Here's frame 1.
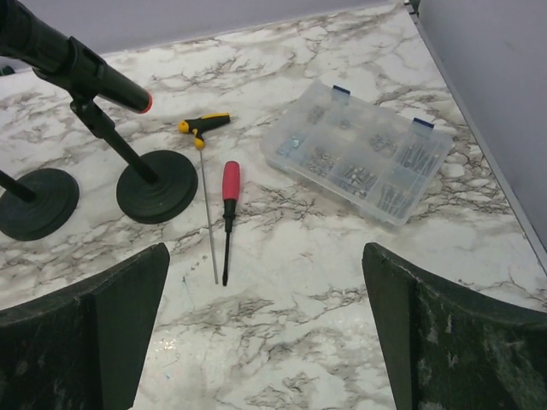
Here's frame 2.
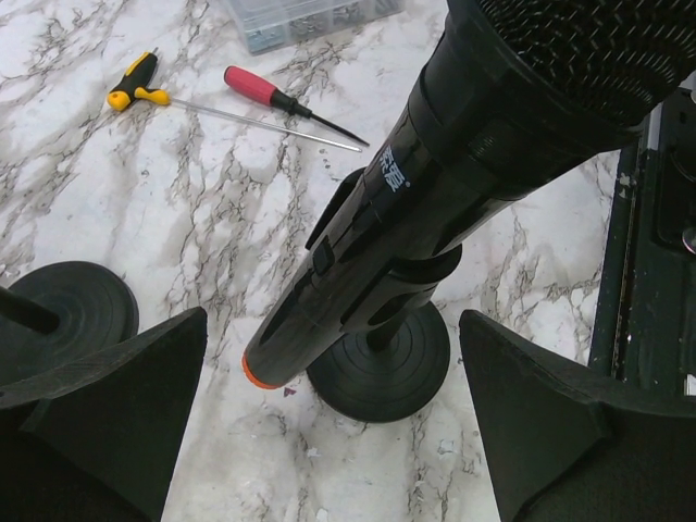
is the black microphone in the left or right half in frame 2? right
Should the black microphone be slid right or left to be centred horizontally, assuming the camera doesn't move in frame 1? right
